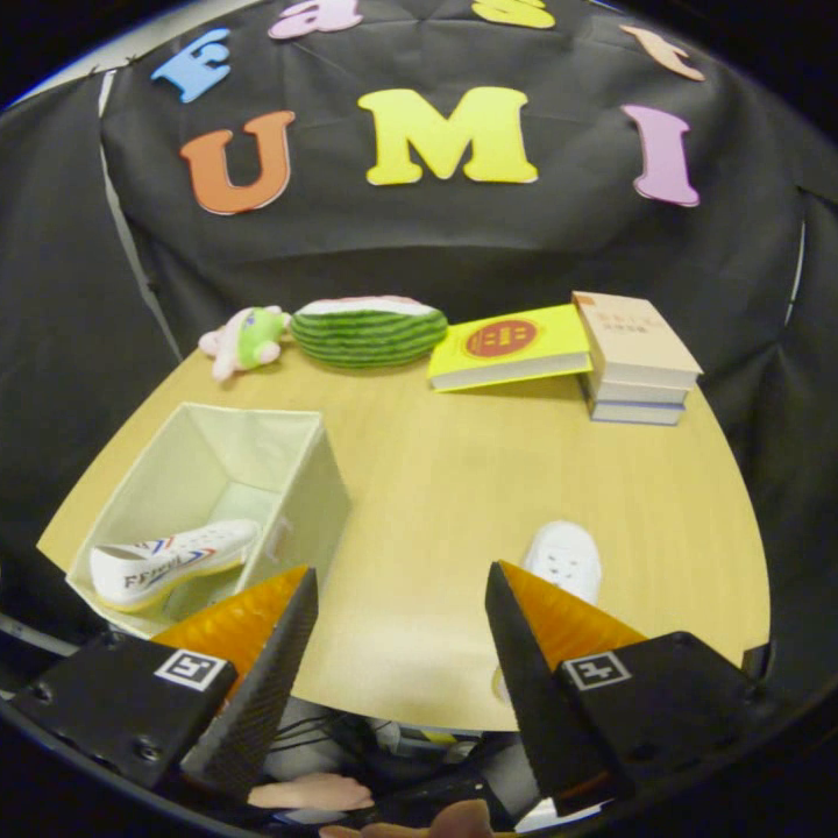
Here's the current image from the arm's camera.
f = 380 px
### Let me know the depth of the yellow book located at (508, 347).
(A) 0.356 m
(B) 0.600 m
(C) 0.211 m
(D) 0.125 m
B

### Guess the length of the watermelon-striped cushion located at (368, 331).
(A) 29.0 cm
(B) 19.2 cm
A

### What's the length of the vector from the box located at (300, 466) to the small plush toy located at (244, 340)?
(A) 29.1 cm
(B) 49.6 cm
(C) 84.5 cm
B

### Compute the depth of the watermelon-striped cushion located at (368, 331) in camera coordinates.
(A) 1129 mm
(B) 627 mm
B

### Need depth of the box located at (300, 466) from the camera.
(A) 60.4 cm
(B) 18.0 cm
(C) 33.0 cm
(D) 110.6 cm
C

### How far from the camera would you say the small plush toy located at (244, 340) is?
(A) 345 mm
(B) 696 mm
B

